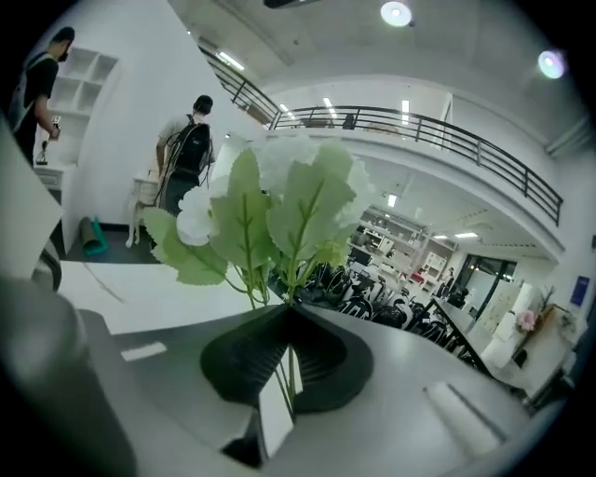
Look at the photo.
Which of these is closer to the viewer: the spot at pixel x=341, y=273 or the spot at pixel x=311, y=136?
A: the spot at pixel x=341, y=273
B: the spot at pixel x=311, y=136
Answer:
A
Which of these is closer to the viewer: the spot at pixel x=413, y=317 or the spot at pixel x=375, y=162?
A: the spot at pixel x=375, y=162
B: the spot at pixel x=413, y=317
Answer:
B
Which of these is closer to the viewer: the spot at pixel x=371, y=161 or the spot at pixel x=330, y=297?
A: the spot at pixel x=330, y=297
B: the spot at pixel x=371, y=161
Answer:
A
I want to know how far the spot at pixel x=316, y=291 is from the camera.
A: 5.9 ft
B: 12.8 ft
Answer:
A
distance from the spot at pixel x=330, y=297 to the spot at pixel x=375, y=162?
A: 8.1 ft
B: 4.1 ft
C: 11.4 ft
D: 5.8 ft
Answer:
A
